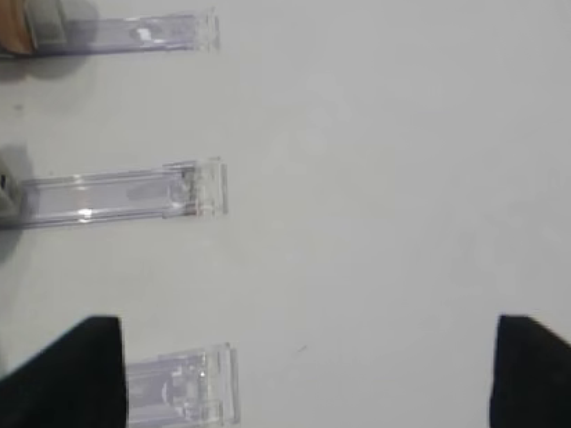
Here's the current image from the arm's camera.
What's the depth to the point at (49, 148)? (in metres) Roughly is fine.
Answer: 0.43 metres
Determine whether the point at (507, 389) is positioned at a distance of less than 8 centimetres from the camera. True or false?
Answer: False
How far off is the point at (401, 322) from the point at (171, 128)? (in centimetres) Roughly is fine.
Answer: 20 centimetres
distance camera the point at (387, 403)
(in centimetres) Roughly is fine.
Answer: 33 centimetres
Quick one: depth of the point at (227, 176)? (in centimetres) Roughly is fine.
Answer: 41 centimetres
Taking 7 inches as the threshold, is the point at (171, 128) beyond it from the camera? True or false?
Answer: True
